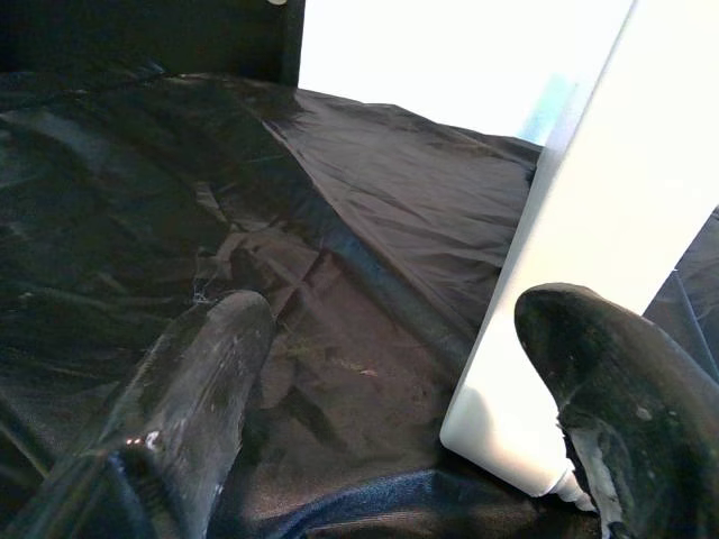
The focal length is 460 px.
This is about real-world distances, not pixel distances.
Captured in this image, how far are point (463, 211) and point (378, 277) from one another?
15.1 cm

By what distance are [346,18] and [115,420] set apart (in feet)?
2.45

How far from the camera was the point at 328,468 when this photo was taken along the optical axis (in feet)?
0.49

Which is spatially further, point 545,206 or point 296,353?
point 296,353

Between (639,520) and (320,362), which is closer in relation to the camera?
(639,520)

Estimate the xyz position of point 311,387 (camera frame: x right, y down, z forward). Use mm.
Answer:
(-20, 50, 182)

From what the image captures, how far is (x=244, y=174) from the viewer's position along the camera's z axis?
353 millimetres

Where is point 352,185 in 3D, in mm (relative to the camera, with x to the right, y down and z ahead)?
(-8, -66, 389)

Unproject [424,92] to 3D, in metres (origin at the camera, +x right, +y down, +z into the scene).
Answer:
(0.098, -0.266, 0.707)

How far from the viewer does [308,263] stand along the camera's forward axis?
260mm

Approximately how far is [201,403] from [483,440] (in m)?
0.11

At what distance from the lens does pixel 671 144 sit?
100 mm

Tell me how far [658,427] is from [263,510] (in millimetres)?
112

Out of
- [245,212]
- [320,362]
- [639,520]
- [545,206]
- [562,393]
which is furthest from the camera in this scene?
[245,212]

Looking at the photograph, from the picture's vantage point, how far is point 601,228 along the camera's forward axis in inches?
4.40

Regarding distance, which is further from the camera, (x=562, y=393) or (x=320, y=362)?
(x=320, y=362)

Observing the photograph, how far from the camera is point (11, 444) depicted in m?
0.14

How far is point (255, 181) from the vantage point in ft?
1.12

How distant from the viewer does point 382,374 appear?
0.637 ft

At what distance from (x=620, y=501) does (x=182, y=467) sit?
64 mm

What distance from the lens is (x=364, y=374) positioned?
0.631 ft

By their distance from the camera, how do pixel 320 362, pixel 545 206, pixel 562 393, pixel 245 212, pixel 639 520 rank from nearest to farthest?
pixel 639 520
pixel 562 393
pixel 545 206
pixel 320 362
pixel 245 212

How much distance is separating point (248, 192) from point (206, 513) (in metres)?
0.28
